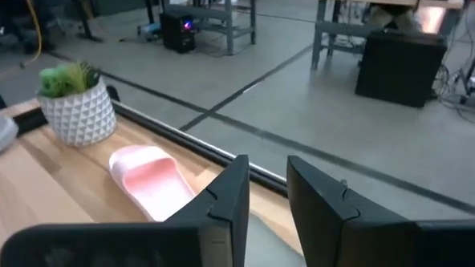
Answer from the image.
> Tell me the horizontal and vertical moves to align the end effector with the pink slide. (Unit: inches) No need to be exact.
left 7in, then down 8in
